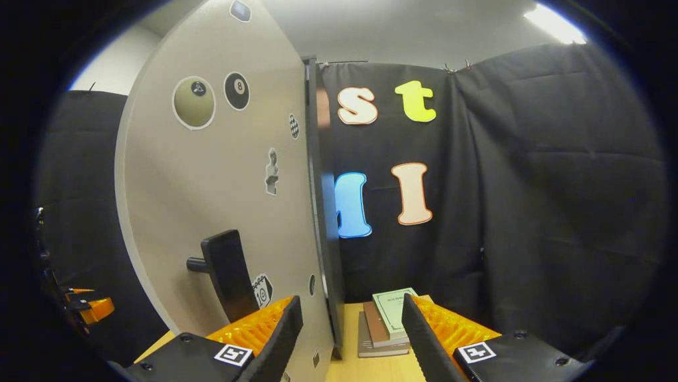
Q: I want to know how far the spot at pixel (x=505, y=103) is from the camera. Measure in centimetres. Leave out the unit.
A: 65.1
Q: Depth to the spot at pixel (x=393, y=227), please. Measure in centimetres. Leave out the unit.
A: 91.6
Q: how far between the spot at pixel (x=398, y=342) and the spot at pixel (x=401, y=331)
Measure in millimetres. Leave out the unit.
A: 55
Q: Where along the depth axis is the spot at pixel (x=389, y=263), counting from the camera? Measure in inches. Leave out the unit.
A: 35.7
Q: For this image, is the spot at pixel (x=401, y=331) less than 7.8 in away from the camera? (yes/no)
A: No
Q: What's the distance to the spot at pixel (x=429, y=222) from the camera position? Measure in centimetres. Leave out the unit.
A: 92.2
